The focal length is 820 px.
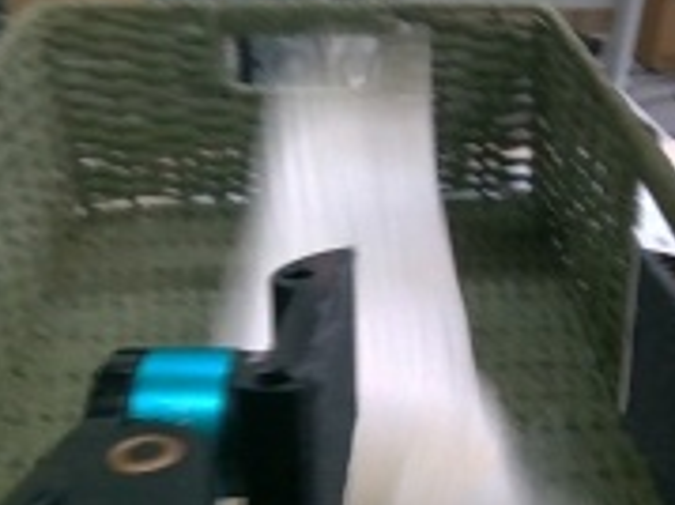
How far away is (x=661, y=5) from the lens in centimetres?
228.6

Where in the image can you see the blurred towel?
(371, 261)

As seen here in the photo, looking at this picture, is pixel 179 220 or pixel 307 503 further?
pixel 179 220

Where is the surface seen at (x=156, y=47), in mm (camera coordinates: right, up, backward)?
(-91, 104, -427)

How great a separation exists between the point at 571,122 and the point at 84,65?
0.24 m

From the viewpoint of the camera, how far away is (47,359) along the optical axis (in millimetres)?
363

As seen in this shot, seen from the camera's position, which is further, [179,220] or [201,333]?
[179,220]

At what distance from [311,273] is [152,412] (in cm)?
2.8

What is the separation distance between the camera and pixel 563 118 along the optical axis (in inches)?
15.19

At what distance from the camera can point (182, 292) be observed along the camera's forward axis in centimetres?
40.8

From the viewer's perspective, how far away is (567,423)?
326mm

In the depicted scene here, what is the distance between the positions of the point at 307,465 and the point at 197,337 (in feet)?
1.02

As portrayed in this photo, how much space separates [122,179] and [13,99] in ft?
0.32

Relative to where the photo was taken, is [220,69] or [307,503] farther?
[220,69]

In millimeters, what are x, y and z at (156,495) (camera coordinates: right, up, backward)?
(-14, -18, -63)

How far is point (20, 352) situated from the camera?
0.36 m

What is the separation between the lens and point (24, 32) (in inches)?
15.49

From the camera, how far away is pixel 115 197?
468 millimetres
